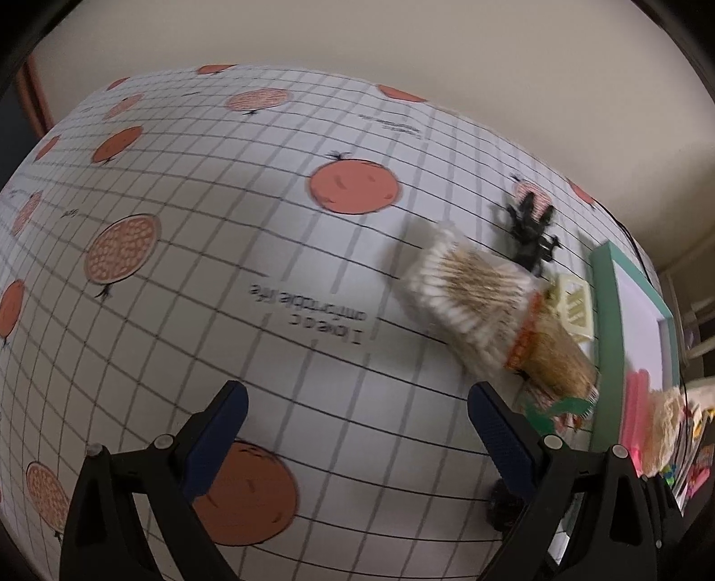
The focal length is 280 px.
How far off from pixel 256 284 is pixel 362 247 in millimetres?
69

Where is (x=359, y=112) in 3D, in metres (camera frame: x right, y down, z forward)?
(0.003, -0.188, 0.248)

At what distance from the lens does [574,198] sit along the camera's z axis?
275 mm

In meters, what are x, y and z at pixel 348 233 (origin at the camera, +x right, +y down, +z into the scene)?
(-0.005, -0.037, 0.176)

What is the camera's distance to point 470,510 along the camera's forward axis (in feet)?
0.369

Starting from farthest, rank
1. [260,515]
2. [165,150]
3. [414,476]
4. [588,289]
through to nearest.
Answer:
[165,150] → [588,289] → [414,476] → [260,515]

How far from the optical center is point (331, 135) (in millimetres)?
222

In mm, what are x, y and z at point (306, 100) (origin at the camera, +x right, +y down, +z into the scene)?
(-55, -208, 247)

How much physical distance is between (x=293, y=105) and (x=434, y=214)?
0.624 feet

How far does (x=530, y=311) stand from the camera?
0.464 ft

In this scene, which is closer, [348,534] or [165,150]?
[348,534]

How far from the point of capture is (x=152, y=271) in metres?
0.142

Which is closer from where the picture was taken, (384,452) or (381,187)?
(384,452)

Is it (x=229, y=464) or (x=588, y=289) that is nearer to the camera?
(x=229, y=464)

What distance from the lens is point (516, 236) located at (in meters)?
0.185

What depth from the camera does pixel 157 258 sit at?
0.146 meters

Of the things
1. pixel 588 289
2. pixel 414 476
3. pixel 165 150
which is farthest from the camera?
pixel 165 150

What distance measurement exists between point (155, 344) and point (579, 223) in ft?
1.379

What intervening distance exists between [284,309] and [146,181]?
0.175m

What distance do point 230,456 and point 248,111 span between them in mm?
299

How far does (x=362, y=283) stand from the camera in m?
0.162

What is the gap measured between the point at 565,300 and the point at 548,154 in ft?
1.017

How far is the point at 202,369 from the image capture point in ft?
0.410
